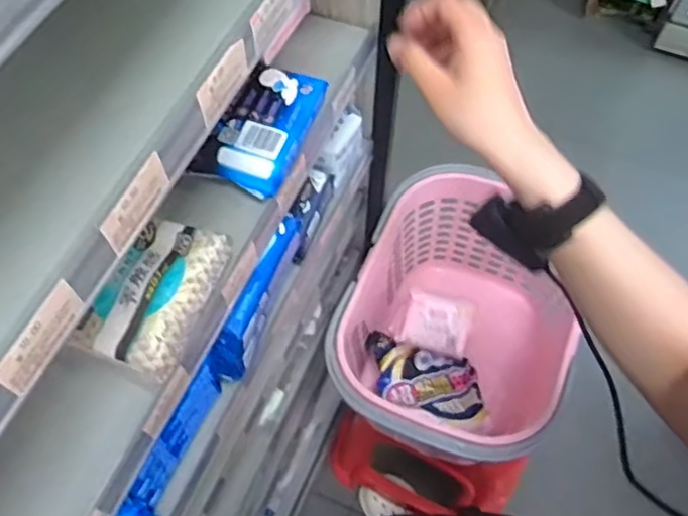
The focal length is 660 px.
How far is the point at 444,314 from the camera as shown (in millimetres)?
967

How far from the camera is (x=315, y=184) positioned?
0.748 meters

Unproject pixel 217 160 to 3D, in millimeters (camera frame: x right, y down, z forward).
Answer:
(-112, -86, 583)

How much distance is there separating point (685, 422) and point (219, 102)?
38.9 centimetres

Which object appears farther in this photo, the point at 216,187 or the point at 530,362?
the point at 530,362

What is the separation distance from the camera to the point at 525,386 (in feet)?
3.664

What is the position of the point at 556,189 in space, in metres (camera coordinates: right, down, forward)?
(0.150, -0.048, 0.465)

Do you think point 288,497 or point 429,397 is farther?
point 288,497

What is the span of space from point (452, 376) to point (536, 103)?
180.4 cm

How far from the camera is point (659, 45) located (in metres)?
2.092

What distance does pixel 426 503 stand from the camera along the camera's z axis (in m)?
1.312

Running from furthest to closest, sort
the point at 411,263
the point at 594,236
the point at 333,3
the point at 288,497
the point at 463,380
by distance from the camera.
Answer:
the point at 288,497, the point at 411,263, the point at 463,380, the point at 333,3, the point at 594,236

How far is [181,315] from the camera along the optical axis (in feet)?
1.663

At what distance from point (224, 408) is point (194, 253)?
0.719ft

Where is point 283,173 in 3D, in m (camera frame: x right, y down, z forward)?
(-0.053, -0.075, 0.586)

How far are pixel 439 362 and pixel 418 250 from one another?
206mm

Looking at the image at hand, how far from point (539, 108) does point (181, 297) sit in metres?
2.323

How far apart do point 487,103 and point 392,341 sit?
591 mm

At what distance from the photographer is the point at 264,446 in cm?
92.7

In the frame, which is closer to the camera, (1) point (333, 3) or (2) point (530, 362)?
(1) point (333, 3)

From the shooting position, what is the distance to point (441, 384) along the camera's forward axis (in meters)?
1.022

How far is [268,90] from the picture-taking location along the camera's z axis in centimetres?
61.2

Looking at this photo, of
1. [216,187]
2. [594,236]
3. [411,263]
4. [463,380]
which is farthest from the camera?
[411,263]
